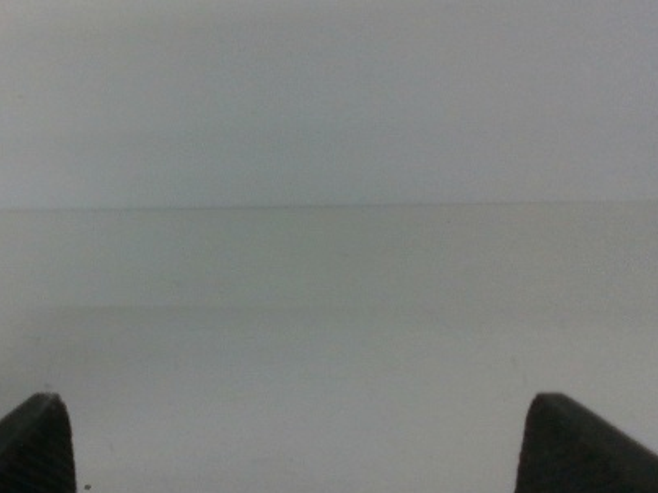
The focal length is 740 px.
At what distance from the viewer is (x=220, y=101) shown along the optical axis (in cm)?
61.4

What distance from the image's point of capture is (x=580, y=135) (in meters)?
0.625

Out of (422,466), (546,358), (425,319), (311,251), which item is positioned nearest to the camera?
(422,466)

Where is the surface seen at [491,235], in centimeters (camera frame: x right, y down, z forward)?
(12.6, -0.9, 59.3)

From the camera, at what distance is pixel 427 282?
52.8 centimetres

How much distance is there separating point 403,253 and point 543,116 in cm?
16.8

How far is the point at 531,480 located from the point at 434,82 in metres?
0.519

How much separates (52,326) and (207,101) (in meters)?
0.237

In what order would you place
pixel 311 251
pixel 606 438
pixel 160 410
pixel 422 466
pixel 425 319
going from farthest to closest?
pixel 311 251 → pixel 425 319 → pixel 160 410 → pixel 422 466 → pixel 606 438

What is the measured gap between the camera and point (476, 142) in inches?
24.79

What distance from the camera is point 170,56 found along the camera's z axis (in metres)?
0.593

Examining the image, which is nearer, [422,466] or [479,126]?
[422,466]

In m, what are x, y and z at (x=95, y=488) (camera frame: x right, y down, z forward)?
(-0.115, 0.119, 0.354)

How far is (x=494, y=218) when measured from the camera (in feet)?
2.035

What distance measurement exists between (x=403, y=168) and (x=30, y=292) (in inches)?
12.67

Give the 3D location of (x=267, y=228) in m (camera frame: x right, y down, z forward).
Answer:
(-0.050, -0.015, 0.598)

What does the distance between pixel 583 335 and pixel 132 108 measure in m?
0.392

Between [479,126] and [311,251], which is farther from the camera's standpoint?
[479,126]

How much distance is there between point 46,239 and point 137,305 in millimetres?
133

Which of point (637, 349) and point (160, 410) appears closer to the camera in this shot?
point (160, 410)

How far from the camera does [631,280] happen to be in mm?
530

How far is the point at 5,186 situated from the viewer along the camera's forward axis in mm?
652

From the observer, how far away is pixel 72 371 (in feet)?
1.424
